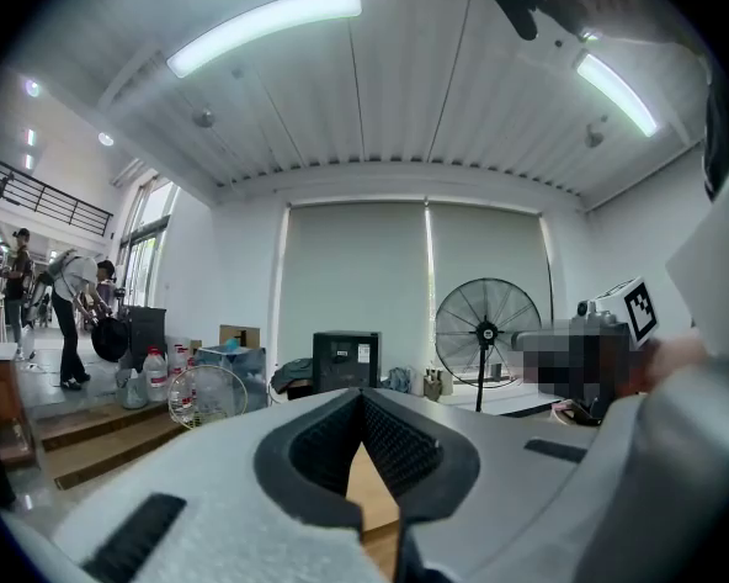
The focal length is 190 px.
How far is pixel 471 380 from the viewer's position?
1.87 metres

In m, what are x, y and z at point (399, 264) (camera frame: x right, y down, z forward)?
(0.401, -0.311, 2.092)

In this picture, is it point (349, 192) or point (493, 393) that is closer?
point (493, 393)

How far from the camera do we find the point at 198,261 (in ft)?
6.68

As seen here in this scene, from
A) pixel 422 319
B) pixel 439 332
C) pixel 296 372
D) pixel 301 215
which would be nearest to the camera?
pixel 439 332

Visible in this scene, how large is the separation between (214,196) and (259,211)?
34.09 inches

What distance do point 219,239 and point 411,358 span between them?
2852 mm

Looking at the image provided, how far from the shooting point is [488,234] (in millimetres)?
2068

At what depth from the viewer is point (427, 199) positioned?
2.14 metres

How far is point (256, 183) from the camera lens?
6.803 ft

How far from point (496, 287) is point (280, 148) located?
98.10 inches

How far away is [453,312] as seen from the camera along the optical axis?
4.234ft

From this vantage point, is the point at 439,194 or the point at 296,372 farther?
the point at 439,194

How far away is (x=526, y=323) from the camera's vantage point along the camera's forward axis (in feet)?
3.52

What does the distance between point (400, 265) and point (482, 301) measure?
103.7 cm

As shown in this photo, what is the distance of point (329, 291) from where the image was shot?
6.833 ft

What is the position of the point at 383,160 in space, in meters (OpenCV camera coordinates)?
(0.236, -1.564, 1.964)

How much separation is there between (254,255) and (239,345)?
3.454ft

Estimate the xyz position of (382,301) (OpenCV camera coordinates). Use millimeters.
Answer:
(198, 109, 2041)

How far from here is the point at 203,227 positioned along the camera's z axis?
6.950 feet

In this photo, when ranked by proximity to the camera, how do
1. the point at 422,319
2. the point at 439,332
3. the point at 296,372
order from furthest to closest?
the point at 422,319
the point at 296,372
the point at 439,332

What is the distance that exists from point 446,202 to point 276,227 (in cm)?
212.5
